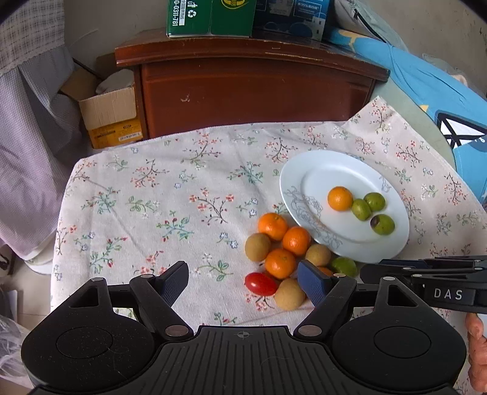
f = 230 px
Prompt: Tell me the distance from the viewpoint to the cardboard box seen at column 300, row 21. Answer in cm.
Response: 40.0 cm.

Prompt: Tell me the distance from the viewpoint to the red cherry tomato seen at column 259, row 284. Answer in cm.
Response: 19.9 cm.

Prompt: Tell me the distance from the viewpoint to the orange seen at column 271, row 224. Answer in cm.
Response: 23.6 cm.

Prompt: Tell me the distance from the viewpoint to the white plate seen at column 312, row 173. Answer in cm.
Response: 32.2 cm.

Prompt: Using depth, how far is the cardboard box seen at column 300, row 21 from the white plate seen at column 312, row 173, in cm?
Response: 41.8 cm.

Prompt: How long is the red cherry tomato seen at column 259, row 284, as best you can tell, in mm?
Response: 31 mm.

